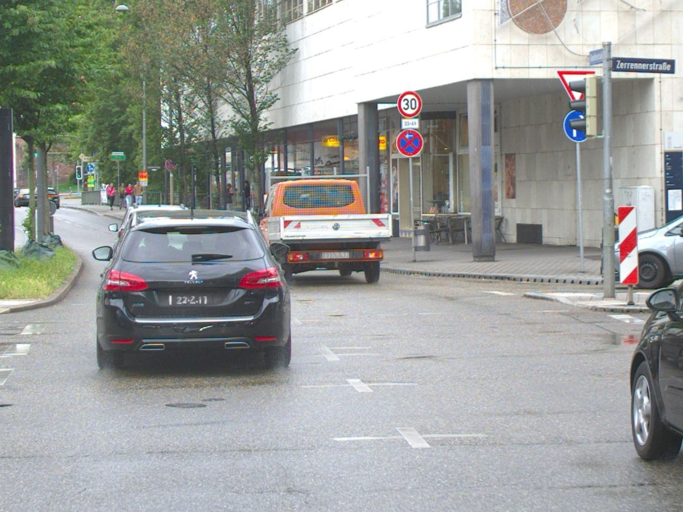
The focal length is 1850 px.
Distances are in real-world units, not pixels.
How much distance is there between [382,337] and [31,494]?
431 inches

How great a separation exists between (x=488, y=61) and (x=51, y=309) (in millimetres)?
14976

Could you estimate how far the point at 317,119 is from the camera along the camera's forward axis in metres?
62.8

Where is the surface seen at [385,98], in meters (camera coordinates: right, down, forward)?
(1.12, -3.98, 47.18)

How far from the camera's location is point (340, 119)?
5933cm

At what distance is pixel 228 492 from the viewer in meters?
10.2

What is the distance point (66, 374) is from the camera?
55.2 ft

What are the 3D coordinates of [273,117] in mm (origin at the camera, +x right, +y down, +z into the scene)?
(-2355, -4816, 64636)

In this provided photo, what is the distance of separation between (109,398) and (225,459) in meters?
3.91

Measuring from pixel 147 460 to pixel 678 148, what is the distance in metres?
27.3

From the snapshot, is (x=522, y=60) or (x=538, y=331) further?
(x=522, y=60)

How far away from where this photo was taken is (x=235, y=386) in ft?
52.6

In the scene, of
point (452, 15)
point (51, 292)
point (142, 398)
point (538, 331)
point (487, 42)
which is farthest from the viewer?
point (452, 15)

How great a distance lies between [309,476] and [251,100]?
177 ft

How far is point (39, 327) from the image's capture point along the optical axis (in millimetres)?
22992

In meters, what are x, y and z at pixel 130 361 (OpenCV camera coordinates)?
(-1.85, 0.92, 16.24)

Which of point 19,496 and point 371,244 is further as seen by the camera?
point 371,244

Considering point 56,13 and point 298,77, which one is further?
point 298,77

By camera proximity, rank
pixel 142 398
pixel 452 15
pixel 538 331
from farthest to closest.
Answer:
pixel 452 15 > pixel 538 331 > pixel 142 398

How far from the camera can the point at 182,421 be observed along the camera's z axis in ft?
43.8

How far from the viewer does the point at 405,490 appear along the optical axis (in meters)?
10.2

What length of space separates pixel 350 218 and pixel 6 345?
1267cm

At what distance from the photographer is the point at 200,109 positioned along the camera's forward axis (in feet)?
260
